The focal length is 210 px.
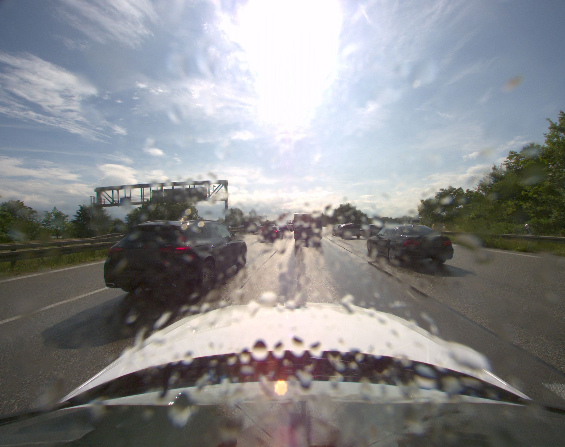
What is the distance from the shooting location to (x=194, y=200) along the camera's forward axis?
98.9 ft

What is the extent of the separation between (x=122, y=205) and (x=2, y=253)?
91.3ft

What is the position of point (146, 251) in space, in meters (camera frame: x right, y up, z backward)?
(-2.44, -0.50, -3.69)

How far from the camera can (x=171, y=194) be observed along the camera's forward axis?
1264 inches

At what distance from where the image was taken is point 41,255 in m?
7.75

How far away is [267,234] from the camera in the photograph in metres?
18.3

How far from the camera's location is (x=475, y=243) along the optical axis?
14.0 metres

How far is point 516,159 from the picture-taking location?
1606 centimetres

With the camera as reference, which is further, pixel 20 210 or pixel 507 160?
pixel 20 210

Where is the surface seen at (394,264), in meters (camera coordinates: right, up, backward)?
(3.78, -1.45, -7.39)

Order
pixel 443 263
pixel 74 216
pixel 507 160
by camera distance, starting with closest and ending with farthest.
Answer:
pixel 443 263
pixel 507 160
pixel 74 216

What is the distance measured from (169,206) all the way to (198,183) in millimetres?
28445

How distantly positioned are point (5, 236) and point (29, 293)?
1332 inches

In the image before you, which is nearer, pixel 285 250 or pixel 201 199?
pixel 285 250

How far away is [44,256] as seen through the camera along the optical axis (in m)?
7.88

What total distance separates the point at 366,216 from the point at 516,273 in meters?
75.9

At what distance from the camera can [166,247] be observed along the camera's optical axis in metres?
3.72

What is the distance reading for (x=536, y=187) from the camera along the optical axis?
1409cm

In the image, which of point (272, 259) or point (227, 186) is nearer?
point (272, 259)

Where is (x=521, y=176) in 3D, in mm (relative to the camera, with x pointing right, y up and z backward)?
(18073, 3484, -16220)

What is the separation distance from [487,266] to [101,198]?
42.9 meters

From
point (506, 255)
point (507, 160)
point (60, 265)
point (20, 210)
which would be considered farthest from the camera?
point (20, 210)

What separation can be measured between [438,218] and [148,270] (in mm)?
33451
